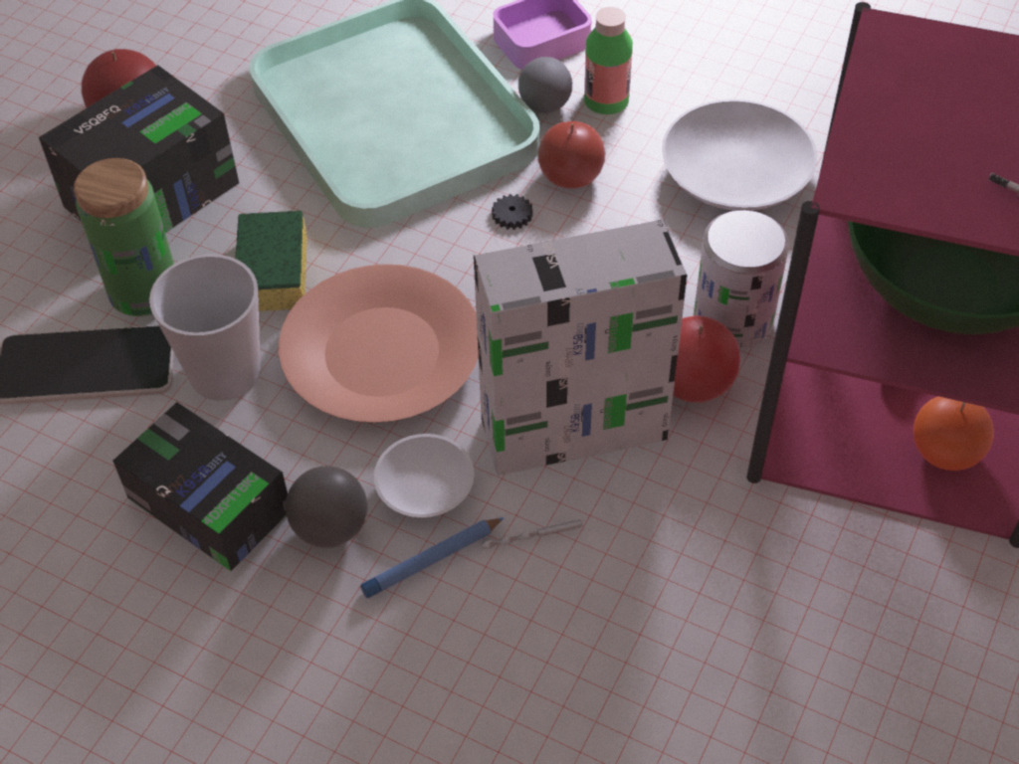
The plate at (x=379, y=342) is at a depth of 1.35m.
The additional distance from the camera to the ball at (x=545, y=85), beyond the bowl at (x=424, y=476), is 0.23m.
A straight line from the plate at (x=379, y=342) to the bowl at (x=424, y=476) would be 0.15m long.
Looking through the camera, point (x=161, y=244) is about 1.33m away.
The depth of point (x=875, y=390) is 1.31m.
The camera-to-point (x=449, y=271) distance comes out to 1.41m.
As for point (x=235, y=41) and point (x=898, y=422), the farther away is point (x=235, y=41).
